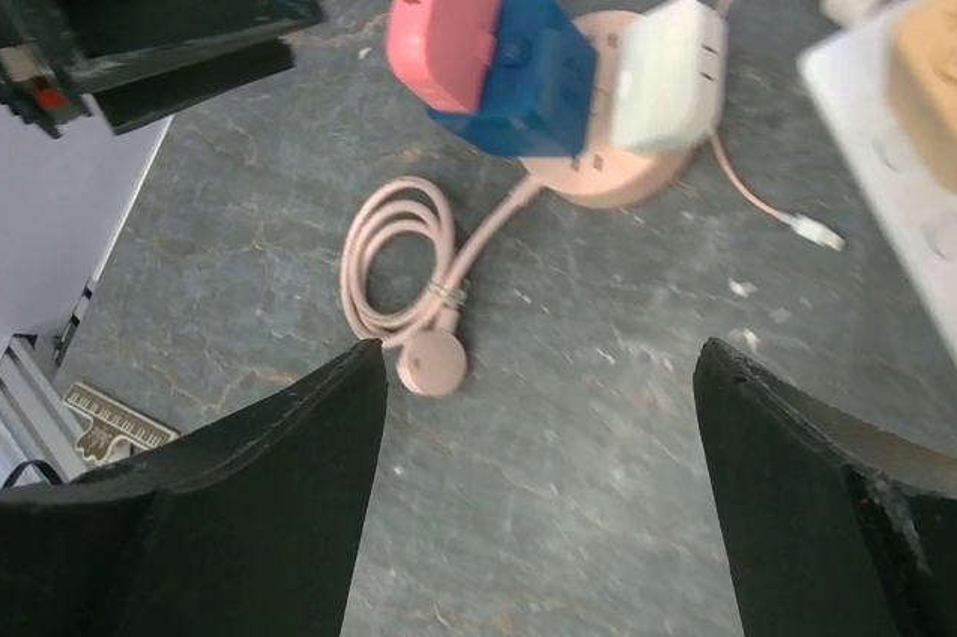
[request] Suppose a gust pushed the white adapter rightward in the camera's view. Would that bring it nearer to the pink socket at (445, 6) side to side?
[reply] no
[request] In the camera image, which way does the gripper travel when it goes straight from the white adapter over to the pink socket: right or left?
[reply] left
[request] If this photo were flipped upside down, would the blue cube plug appear above the pink socket?
[reply] yes
